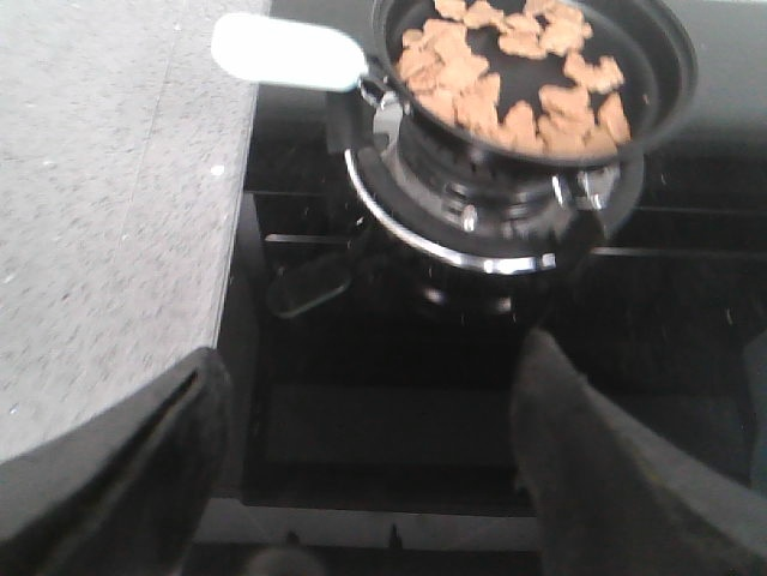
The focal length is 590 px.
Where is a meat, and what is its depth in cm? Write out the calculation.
Position in the image: (601, 78)
Endpoints: (563, 70), (624, 76)
Apparent size = sqrt((624 - 563)^2 + (76 - 70)^2) = 61 px
Real size ≈ 3.5 cm
Distance = focal length * real size / apparent size = 590 * 3.5 / 61 = 33.9 cm
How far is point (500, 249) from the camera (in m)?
0.32
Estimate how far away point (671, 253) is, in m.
0.34
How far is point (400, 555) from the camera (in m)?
0.25
